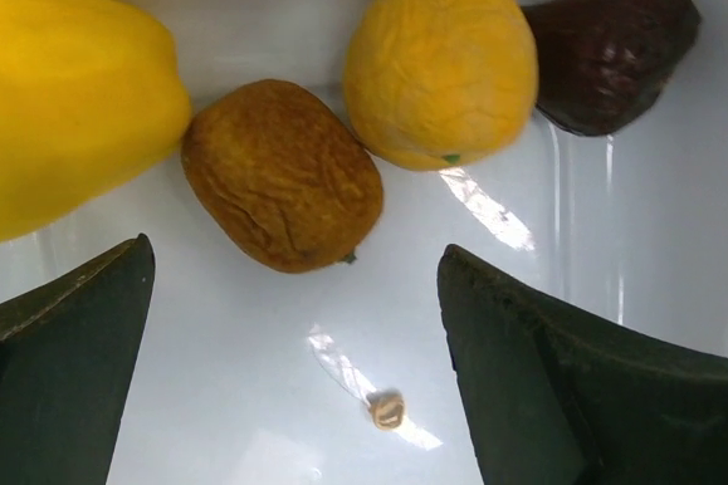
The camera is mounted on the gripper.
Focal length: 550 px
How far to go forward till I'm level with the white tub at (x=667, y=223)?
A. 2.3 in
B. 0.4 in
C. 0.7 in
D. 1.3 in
D
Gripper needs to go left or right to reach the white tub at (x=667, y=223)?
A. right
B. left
A
